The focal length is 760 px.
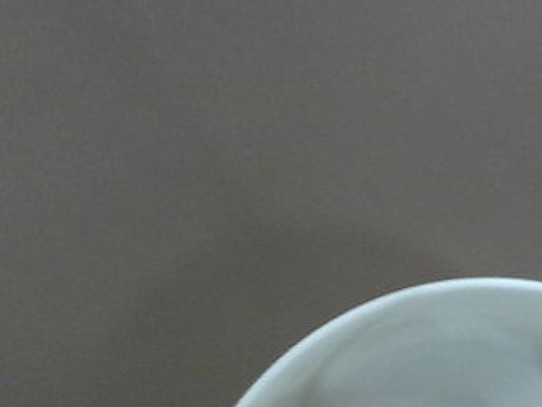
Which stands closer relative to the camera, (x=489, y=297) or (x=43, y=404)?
(x=489, y=297)

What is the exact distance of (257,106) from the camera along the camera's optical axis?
19.4 cm

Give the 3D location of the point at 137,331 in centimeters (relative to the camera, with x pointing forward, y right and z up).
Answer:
(19.3, -3.2, -3.1)

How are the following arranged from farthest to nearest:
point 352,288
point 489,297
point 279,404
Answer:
1. point 352,288
2. point 279,404
3. point 489,297

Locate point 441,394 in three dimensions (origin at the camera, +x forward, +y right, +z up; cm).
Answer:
(18.1, 4.1, -4.6)

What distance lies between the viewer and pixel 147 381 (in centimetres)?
19.2

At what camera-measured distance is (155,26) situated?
0.649 ft

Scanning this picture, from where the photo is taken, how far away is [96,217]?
0.196m

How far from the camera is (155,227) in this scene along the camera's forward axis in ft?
0.637

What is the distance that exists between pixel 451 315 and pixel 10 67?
12.6 centimetres

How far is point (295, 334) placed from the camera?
19.0 centimetres

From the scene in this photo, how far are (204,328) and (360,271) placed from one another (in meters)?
0.041

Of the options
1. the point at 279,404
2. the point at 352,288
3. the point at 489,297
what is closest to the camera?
the point at 489,297

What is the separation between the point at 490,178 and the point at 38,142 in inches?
4.51

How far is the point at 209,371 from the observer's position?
191mm

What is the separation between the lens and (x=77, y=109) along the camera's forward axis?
0.649ft

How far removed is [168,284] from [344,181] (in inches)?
1.99

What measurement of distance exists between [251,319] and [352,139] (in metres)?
0.052

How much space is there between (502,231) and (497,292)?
0.155ft

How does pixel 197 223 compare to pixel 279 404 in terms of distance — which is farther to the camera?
pixel 197 223

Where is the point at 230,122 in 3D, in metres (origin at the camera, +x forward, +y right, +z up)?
(0.195, -0.010, 0.021)

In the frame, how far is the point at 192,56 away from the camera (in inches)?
7.74

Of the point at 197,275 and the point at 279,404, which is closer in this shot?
the point at 279,404
